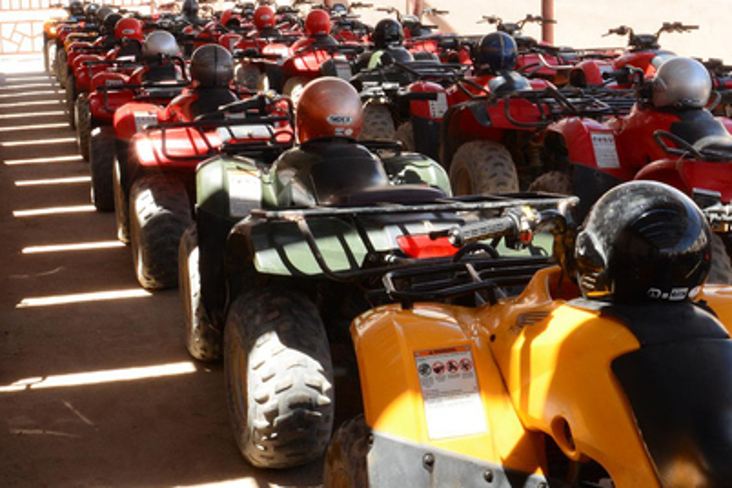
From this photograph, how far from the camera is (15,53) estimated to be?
32922 millimetres

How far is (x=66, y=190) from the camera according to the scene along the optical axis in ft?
36.2

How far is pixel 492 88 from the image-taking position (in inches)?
335

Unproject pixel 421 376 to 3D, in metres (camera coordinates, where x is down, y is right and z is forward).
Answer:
(0.30, 0.13, 2.91)

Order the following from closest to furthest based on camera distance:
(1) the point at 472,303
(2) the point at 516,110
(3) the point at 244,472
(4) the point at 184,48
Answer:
1. (1) the point at 472,303
2. (3) the point at 244,472
3. (2) the point at 516,110
4. (4) the point at 184,48

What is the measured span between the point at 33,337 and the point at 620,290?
178 inches

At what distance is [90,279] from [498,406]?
5.19 metres

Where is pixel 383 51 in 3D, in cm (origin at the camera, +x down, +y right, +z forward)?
(-177, 16, 1149)

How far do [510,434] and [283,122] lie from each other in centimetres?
449

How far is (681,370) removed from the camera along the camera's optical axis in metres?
2.25

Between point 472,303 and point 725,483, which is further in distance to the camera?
point 472,303

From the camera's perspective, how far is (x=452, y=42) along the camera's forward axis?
13140 mm

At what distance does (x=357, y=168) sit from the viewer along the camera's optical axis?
16.5 ft

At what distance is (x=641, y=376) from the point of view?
2.25m

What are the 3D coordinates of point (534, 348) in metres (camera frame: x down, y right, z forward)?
(0.22, 0.36, 2.64)

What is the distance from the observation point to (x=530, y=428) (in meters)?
2.80

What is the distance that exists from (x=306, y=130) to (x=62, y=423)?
154cm

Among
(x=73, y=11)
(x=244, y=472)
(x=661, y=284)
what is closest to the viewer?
(x=661, y=284)

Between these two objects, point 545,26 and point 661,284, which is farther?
point 545,26

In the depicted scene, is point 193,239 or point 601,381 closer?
point 601,381

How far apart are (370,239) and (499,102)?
402 cm

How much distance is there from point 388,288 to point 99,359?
301cm

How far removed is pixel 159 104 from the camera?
8832 mm
